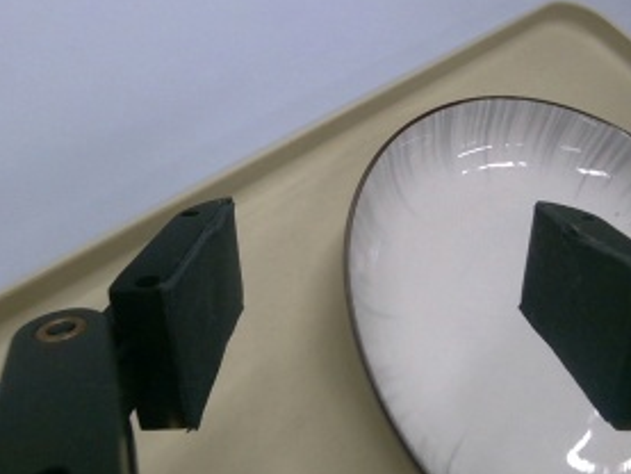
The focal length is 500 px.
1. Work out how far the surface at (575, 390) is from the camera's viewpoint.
7 inches
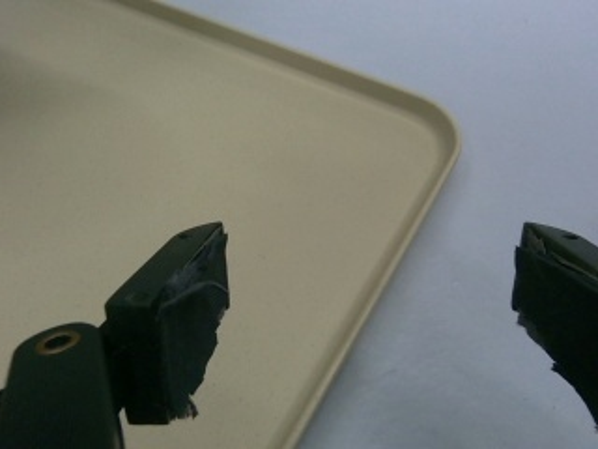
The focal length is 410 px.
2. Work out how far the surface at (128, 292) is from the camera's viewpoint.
3 inches
